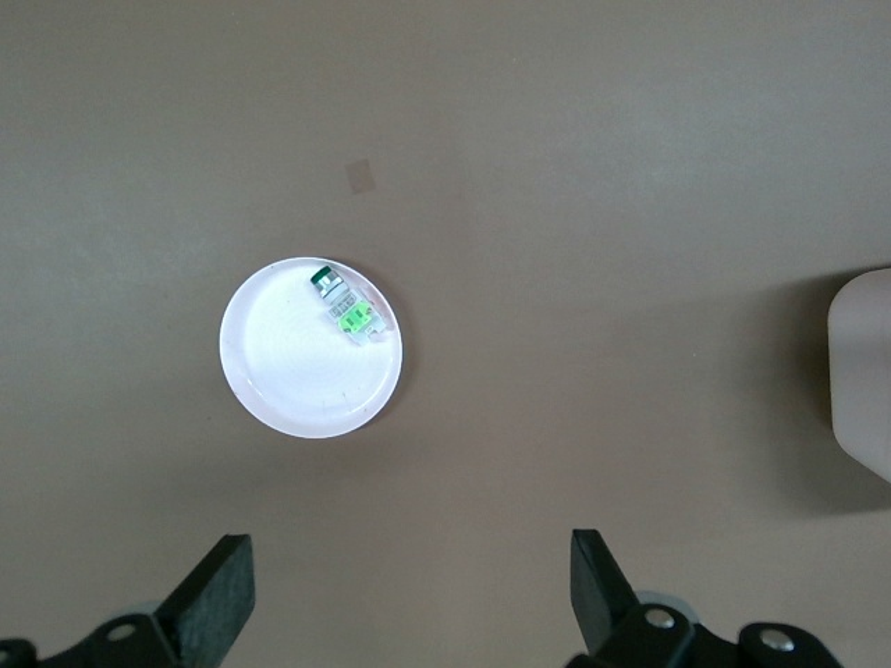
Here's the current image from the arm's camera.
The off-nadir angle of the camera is 9°.
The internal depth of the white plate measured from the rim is 0.6 inches.
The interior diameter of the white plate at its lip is 6.9 inches.
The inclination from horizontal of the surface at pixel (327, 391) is 1°.
